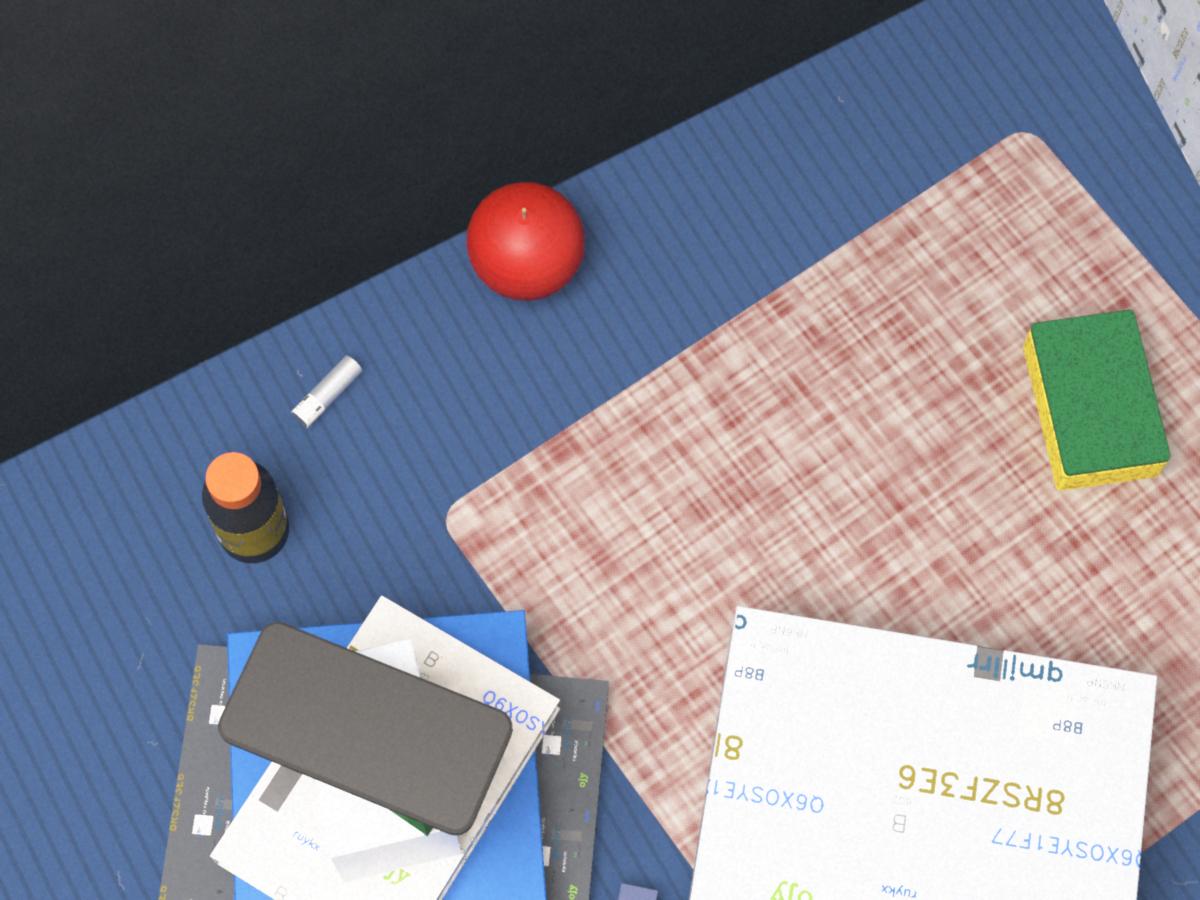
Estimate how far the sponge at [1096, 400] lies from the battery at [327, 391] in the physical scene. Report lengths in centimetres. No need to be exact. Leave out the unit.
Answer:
47
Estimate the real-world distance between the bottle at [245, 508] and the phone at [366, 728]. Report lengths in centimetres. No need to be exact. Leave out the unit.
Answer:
21
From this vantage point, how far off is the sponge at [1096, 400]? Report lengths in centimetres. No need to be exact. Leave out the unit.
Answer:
145
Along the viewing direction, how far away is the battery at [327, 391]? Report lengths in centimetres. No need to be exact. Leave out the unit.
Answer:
147
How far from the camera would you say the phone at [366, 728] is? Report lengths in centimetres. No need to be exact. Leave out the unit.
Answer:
121
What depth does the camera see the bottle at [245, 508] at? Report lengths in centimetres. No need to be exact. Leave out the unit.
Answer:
137
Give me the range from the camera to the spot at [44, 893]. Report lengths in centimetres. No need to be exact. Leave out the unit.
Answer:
137
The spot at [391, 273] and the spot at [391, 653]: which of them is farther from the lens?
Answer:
spot at [391, 273]
